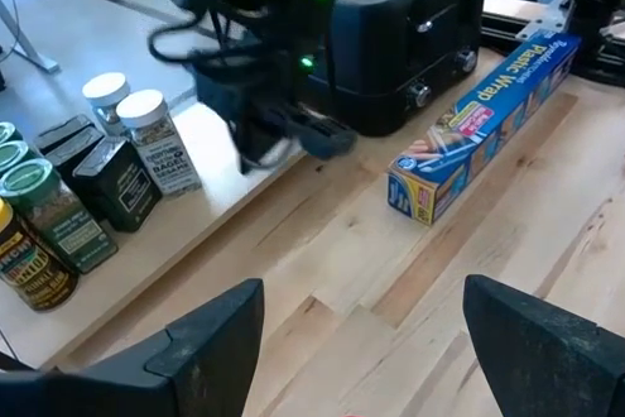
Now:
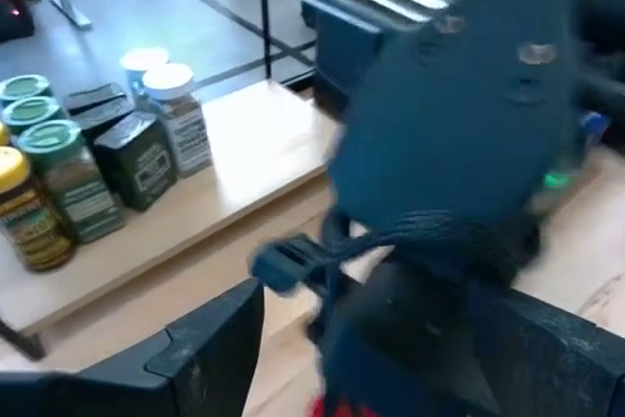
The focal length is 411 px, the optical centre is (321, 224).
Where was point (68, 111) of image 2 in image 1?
[40, 151]
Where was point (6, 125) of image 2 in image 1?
out of view
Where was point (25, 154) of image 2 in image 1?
[5, 199]
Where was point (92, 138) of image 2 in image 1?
[70, 171]
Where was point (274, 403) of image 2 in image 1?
[295, 387]
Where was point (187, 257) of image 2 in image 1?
[186, 267]
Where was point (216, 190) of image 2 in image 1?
[200, 197]
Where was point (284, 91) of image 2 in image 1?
hidden
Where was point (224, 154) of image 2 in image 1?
[202, 161]
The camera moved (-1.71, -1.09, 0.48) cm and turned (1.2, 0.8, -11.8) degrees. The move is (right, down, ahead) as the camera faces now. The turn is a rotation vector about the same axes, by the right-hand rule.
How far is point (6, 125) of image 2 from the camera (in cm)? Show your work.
Match in image 1: out of view, so can't triangulate
Depth by eye ~ 33.8 cm
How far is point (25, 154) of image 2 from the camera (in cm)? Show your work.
Match in image 1: (5, 199)
Lens distortion: small
Without the rotation = (5, 199) rotated by (-1.2, -0.8, 11.8) degrees = (8, 142)
Parallax in x = 8 - 25 = -17 px
Pixels from centre = 8 - 321 = -313 px
Depth = (focal length * move right - pixels from centre * move ahead) / parallax = (411 * (-1.71) - (-313) * 0.48) / (-17) = (-702.81 - (-150.24)) / (-17) = -552.57 / (-17) = 32.5 cm
